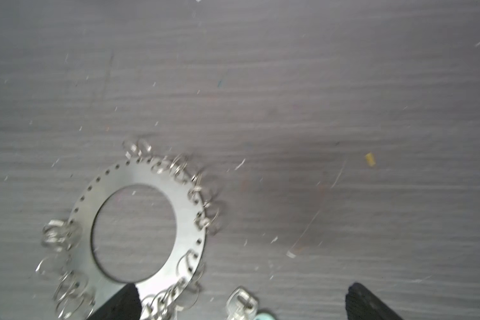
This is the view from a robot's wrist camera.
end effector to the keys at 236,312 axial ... 4.8cm
